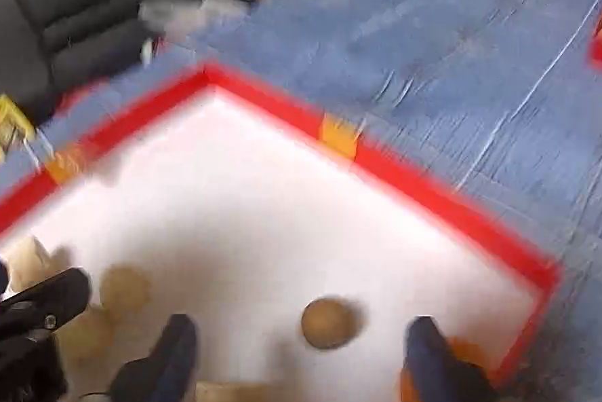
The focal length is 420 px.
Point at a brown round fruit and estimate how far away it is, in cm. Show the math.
Pixel: (329, 325)
Endpoints: (322, 298), (334, 348)
Span in pixels = sqrt((334 - 322)^2 + (348 - 298)^2) = 51 px
Actual span: about 2.0 cm
Depth = focal length * actual span / span in pixels = 420 * 2.0 / 51 = 16.5 cm
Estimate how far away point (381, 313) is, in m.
0.174
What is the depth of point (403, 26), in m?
0.333
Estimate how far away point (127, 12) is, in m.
0.876
